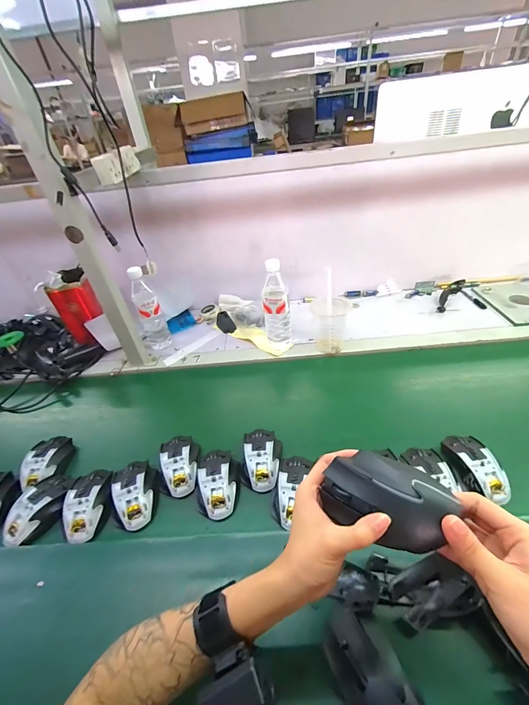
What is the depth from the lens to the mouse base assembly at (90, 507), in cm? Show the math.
Edge pixels: (89, 473), (82, 543)
Actual size across the line of sight ≈ 12.0 cm
Size in the image = √((89 - 82)² + (543 - 473)²) = 70 px
Focal length ≈ 300 px
Distance = focal length × actual size / size in the image = 300 × 12.0 / 70 = 51.4 cm
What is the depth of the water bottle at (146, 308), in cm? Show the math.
Edge pixels: (132, 266), (163, 349)
Actual size across the line of sight ≈ 23.5 cm
Size in the image = √((163 - 132)² + (349 - 266)²) = 89 px
Distance = focal length × actual size / size in the image = 300 × 23.5 / 89 = 79.2 cm
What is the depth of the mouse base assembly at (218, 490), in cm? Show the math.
Edge pixels: (218, 450), (218, 521)
Actual size across the line of sight ≈ 12.2 cm
Size in the image = 521 - 450 = 71 px
Distance = focal length × actual size / size in the image = 300 × 12.2 / 71 = 51.5 cm
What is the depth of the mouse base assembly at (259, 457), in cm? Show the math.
Edge pixels: (263, 429), (261, 493)
Actual size across the line of sight ≈ 11.5 cm
Size in the image = √((263 - 261)² + (493 - 429)²) = 64 px
Distance = focal length × actual size / size in the image = 300 × 11.5 / 64 = 53.9 cm
